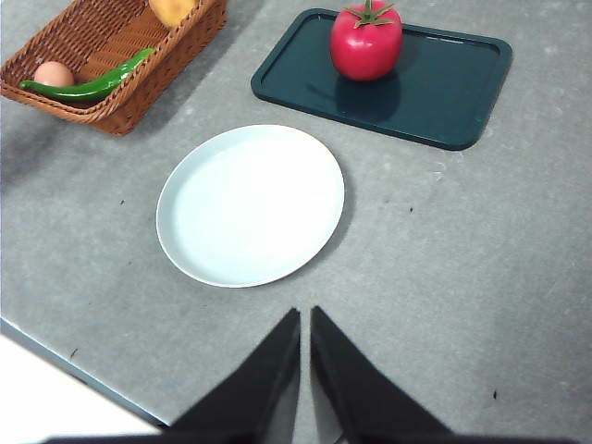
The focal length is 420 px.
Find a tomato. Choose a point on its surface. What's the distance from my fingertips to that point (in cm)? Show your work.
Where the fingertips would meet: at (306, 320), depth ≈ 12.3 cm
Tomato: at (366, 42), depth ≈ 42.6 cm
Ahead = object depth − fingertip depth = 42.6 − 12.3 = 30.3 cm
Right of the fingertips ≈ 6.3 cm
Down from the fingertips ≈ -21.2 cm
Total distance = √(ahead² + right² + down²) = √(30.3² + 6.3² + (-21.2)²) = 37.5 cm
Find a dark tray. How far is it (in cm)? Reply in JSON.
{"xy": [443, 92], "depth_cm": 44.8}
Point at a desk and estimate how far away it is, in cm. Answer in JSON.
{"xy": [443, 260], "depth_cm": 35.8}
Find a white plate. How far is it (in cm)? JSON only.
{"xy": [251, 204], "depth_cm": 41.4}
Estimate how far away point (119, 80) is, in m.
0.500
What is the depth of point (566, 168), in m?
0.383
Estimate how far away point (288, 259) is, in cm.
37.4
